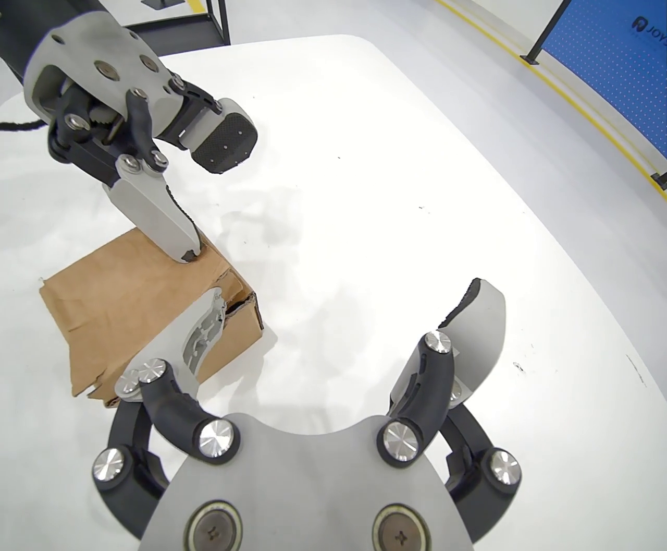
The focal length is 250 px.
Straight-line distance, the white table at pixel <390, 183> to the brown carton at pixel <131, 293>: 10.4 inches.
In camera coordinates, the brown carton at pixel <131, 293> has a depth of 4.7 inches.
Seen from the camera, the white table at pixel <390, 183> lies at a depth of 11.3 inches.
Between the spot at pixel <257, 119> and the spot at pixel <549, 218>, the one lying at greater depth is the spot at pixel <549, 218>.
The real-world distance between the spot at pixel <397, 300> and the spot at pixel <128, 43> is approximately 10.0 inches.
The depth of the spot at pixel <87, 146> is 4.2 inches.
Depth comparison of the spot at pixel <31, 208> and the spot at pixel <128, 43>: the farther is the spot at pixel <31, 208>.
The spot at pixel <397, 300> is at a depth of 9.1 inches.
